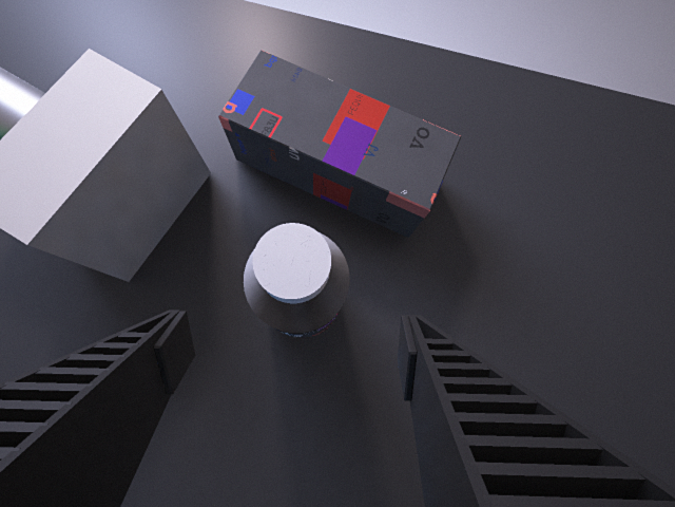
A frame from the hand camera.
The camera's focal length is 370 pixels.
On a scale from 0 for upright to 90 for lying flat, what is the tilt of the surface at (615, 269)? 90 deg
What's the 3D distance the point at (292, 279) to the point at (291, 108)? 13.8 cm
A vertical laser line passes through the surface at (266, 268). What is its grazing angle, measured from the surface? 90 deg
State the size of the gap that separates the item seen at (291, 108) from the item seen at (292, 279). 5.0 cm
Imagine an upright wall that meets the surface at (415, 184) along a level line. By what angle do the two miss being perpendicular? 0 deg
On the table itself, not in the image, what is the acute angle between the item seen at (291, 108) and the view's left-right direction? 25 deg
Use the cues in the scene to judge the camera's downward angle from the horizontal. 75 deg
